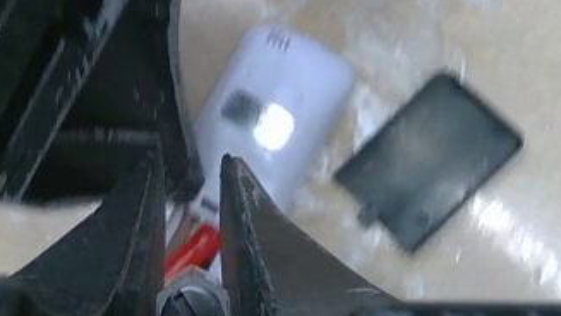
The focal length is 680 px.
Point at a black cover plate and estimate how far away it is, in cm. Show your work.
Pixel: (445, 143)
Edge pixels: (364, 223), (485, 104)
Size in the image = √((485 - 364)² + (223 - 104)²) = 170 px
Real size ≈ 5.9 cm
Depth = focal length · real size / size in the image = 680 · 5.9 / 170 = 23.6 cm
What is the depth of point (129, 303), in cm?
7.1
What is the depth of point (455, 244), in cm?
23.3
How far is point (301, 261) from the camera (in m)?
0.09
